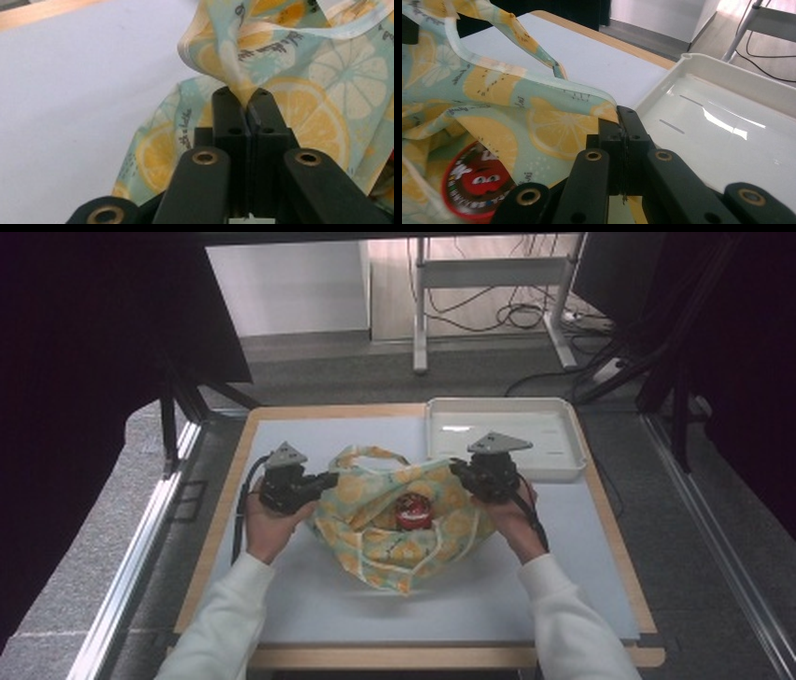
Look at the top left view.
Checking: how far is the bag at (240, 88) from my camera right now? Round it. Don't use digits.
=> Eleven centimetres.
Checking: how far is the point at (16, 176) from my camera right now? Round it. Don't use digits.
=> Twenty-two centimetres.
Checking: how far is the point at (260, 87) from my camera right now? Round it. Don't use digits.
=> Twelve centimetres.
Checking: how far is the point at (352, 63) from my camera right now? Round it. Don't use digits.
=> Thirteen centimetres.
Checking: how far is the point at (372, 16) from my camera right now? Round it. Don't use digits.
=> Thirteen centimetres.
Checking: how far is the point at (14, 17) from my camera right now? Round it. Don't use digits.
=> Thirty-five centimetres.
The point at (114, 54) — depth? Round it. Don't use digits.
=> Thirty-one centimetres.
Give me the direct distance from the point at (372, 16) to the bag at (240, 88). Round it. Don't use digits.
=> Eight centimetres.
